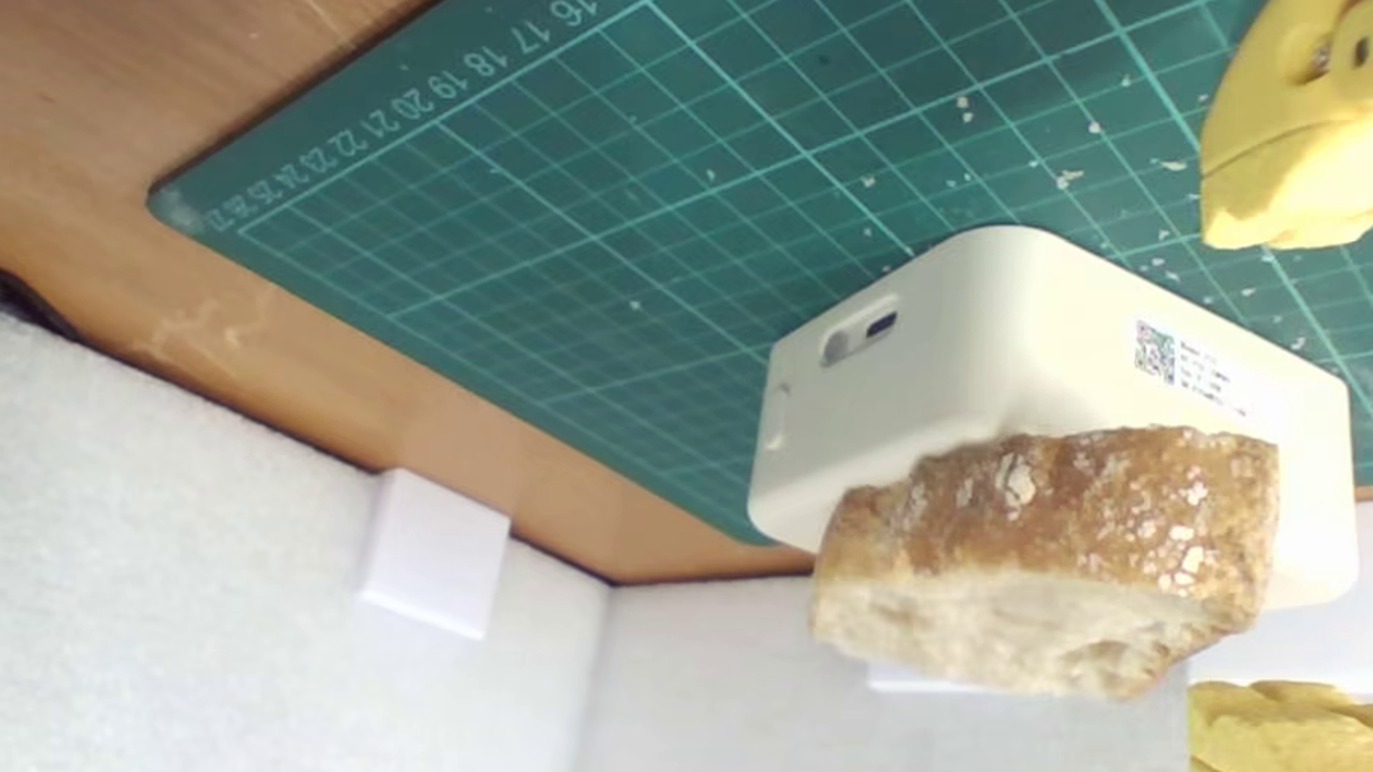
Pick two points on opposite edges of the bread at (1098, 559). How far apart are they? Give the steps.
True size ≈ 11.3 cm
Edges: (822, 540), (1270, 572)
Apparent size = √((1270 - 822)² + (572 - 540)²) = 449 px
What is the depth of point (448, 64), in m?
0.278
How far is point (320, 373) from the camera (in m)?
0.467
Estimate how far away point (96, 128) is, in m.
0.336
